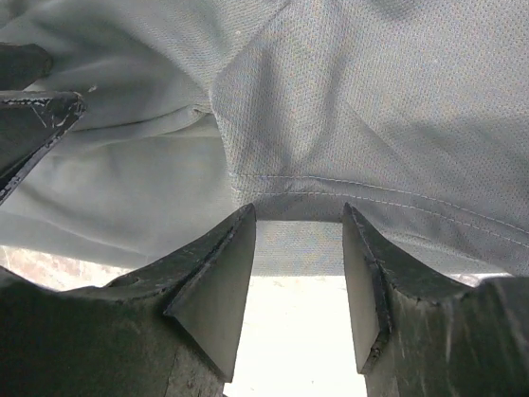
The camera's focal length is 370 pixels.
Q: If we only count the gripper's forward direction, how far is the grey cloth at (415, 83) from the fingertips? Reply in plain English.
A: The grey cloth at (415, 83): 1.5 in.
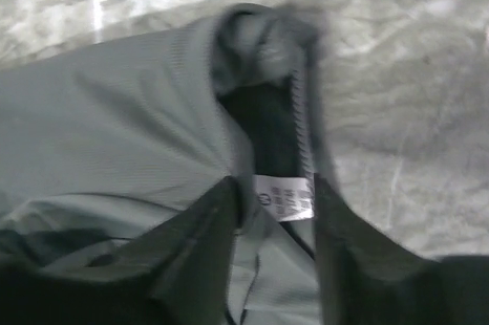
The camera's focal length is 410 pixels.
Q: If we only count the gripper's forward direction, how far is the label at (283, 197) from the fingertips? Reply in plain English.
A: The label at (283, 197): 0.6 in.
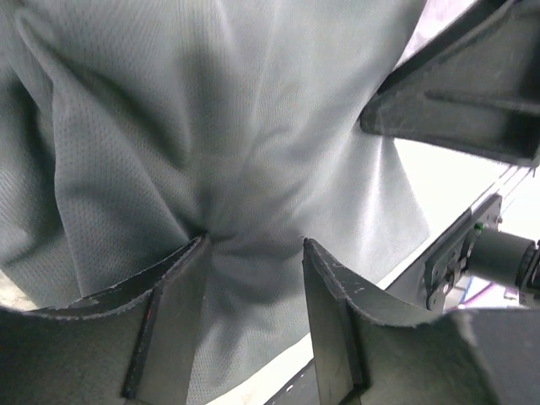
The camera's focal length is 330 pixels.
Q: If we only count the gripper's forward direction, how far is the grey cloth at (164, 121) from the fingertips? Reply in plain English.
A: The grey cloth at (164, 121): 0.5 in.
